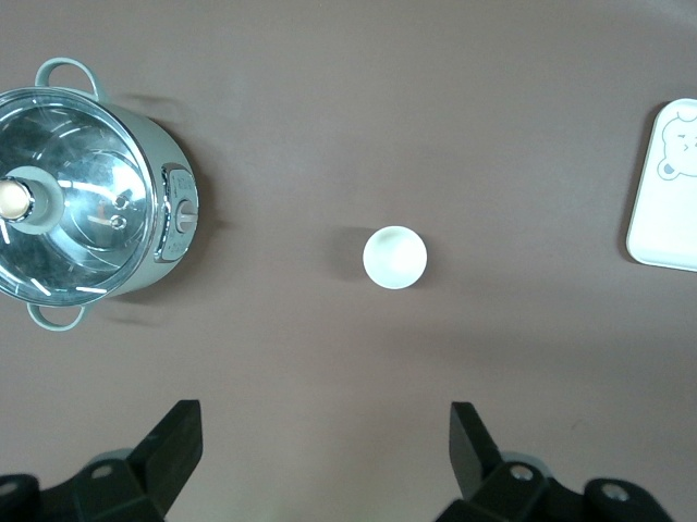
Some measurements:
camera to point 547,202 distance pls
Roughly is fine. Reply in plain English.
The camera is 0.58 metres from point 547,202.
How far away does point 416,78 sit from the point where this was shot? Roughly is fine. Reply in plain English.
Point 416,78 sits about 0.56 metres away.
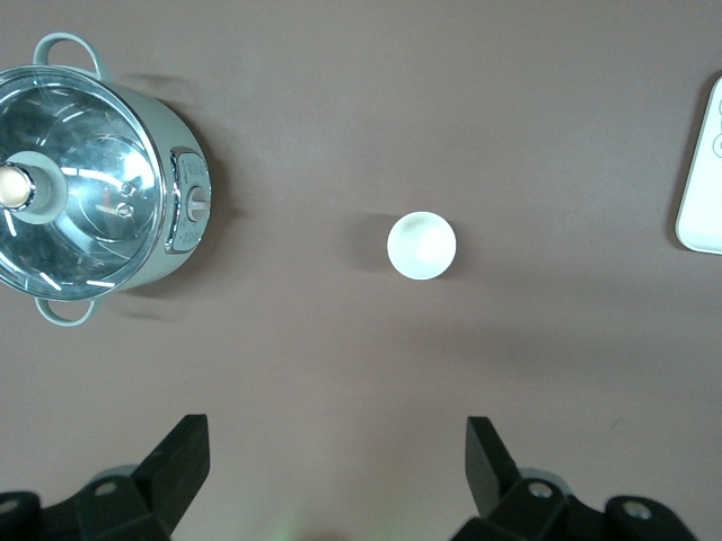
camera to point 283,411 distance pls
Roughly is fine. Reply in plain English.
The camera is 0.62 metres from point 283,411.
How far away does point 371,318 sit from the point where this was shot? Roughly is fine. Reply in plain English.
Point 371,318 sits about 0.59 metres away.
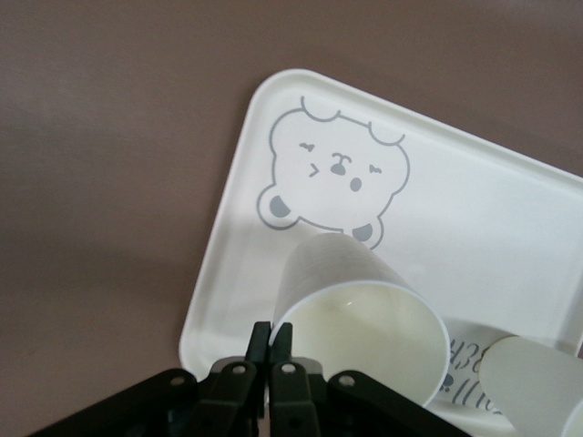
camera to point 141,146 distance pls
Roughly is fine. Reply in plain English.
The camera is 0.22 metres from point 141,146.
How far away does point 342,157 sit from the point where this was shot? Roughly is fine. Reply in plain English.
Point 342,157 sits about 0.24 metres away.
